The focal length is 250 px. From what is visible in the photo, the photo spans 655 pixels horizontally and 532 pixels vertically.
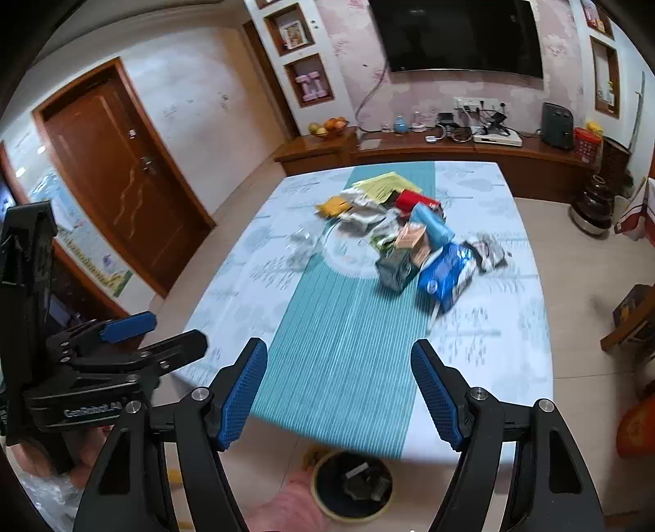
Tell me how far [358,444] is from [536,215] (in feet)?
5.52

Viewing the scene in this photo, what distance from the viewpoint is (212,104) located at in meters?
1.93

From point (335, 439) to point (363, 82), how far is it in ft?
6.45

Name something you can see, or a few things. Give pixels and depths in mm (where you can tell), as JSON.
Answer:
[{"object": "bin", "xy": [352, 485], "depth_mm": 649}, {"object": "door", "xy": [123, 176]}]

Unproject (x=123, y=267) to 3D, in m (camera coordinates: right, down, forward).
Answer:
(-1.658, -0.107, 1.424)

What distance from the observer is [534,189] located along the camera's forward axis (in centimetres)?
121.5

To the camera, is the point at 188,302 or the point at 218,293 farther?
the point at 188,302

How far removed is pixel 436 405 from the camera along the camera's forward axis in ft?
0.27

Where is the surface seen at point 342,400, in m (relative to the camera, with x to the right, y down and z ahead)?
(0.006, 0.154, 0.299)

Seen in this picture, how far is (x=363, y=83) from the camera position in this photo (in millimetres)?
1380

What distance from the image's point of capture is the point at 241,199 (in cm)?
243.7

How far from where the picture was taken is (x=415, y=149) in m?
1.34

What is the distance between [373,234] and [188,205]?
7.416 feet

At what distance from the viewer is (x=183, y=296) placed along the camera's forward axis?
1.72 meters

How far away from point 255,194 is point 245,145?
29.48 inches

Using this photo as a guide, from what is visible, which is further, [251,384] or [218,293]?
[218,293]

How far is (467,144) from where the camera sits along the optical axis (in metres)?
1.24
